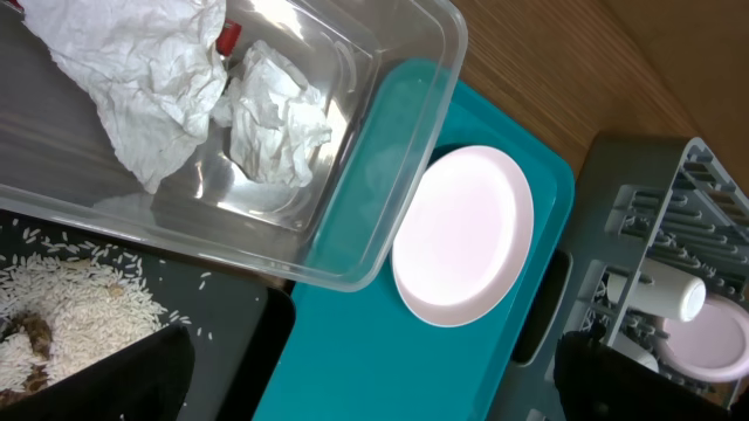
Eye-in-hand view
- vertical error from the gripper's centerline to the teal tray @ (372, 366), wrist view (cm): 23.4 down
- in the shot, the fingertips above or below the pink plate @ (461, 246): below
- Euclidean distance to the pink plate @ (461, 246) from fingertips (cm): 32.9
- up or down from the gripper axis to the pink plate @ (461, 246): down
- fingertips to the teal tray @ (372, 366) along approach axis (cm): 20.1
